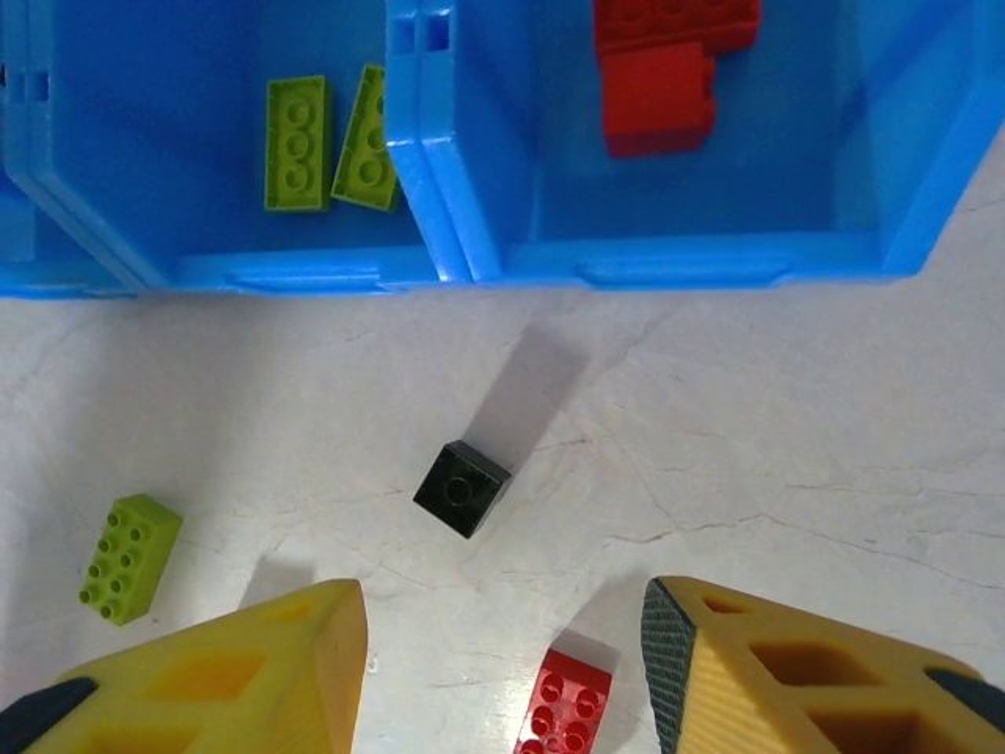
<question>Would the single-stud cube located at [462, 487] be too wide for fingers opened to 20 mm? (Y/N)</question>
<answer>Y</answer>
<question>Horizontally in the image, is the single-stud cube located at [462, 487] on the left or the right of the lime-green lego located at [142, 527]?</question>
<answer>right</answer>
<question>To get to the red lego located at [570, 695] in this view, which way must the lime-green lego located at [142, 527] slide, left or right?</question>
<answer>right</answer>
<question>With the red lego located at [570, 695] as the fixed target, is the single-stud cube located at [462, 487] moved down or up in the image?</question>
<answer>down</answer>
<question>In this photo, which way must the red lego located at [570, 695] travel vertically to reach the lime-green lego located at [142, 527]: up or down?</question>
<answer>up</answer>
